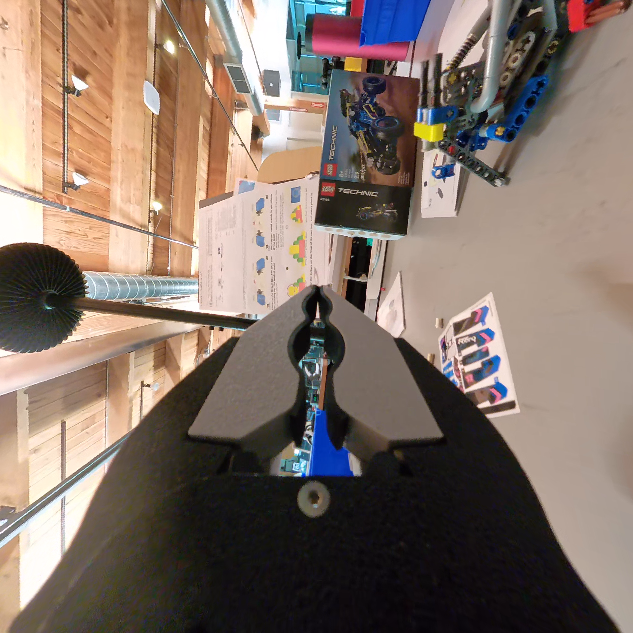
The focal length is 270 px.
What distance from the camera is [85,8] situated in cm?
259.9

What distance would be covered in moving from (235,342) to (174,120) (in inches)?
219.06

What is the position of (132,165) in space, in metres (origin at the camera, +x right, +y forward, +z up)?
(-2.150, 3.101, 1.765)

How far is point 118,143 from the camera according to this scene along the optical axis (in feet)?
10.059

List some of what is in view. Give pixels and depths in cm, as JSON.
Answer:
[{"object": "black lamp", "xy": [34, 298], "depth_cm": 94.7}, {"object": "sticker sheet", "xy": [477, 359], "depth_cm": 19.0}, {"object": "set box", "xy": [368, 150], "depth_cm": 40.0}]

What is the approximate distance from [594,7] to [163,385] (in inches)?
215.34

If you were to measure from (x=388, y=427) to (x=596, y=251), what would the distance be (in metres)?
0.127

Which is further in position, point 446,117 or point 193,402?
point 446,117

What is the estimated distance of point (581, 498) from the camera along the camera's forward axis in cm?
10.9

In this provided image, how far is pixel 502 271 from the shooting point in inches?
6.87

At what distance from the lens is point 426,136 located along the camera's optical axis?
17.0 cm

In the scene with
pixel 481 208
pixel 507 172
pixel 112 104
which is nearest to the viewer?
pixel 507 172

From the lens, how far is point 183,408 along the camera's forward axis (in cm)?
7.1

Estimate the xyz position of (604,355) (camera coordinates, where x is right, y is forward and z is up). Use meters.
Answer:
(0.116, 0.107, -0.016)

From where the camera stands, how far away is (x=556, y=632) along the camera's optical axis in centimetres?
3.6

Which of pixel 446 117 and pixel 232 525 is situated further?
pixel 446 117

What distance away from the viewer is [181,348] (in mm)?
4649

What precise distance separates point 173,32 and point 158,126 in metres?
1.342
